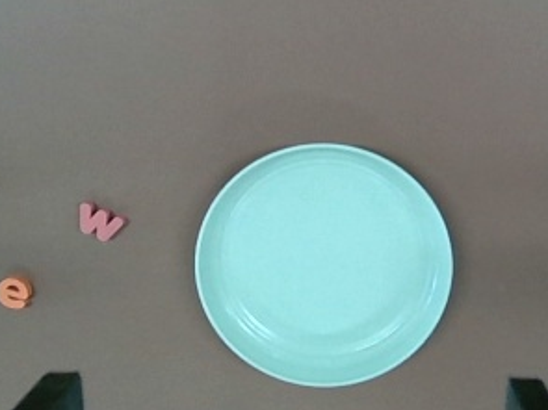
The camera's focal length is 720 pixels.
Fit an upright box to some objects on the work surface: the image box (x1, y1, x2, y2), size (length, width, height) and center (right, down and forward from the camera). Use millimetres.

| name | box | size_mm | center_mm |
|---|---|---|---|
| turquoise plate | [195, 143, 453, 386] | [195, 194, 16] | [40, 49, 578] |

